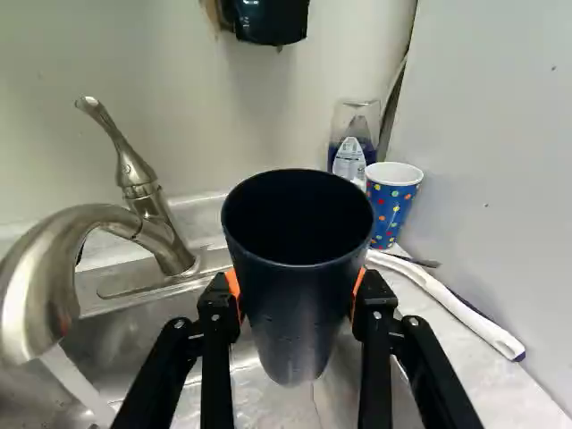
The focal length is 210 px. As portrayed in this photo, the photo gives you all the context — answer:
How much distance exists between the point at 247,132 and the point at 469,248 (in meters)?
0.392

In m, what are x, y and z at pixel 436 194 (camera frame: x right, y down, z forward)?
(0.217, -0.044, 0.324)

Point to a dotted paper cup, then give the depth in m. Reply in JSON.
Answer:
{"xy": [391, 203], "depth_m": 0.334}

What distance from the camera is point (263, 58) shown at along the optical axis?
0.330 m

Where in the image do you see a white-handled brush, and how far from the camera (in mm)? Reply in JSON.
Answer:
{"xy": [448, 299], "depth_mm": 295}

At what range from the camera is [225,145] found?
15.29 inches

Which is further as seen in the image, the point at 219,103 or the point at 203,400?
the point at 219,103

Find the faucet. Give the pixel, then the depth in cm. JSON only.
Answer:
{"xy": [116, 223], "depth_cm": 21.0}

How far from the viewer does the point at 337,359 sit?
1.354ft

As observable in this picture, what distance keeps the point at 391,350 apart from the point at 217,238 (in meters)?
0.403

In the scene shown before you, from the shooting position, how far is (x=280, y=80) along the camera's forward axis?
1.160ft

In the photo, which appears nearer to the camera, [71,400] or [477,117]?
[477,117]

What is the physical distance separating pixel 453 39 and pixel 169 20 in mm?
368

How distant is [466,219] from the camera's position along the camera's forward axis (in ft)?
0.939

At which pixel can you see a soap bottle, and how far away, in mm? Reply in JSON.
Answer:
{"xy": [349, 156], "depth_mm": 380}

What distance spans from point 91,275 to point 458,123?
2.057 feet

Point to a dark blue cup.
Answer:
(296, 330)

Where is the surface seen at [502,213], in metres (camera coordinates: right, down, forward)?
(0.240, -0.011, 0.242)

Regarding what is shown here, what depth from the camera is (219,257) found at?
15.55 inches

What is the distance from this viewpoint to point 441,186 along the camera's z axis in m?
0.313

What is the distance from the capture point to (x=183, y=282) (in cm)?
35.7

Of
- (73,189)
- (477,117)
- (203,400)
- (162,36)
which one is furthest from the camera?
(73,189)
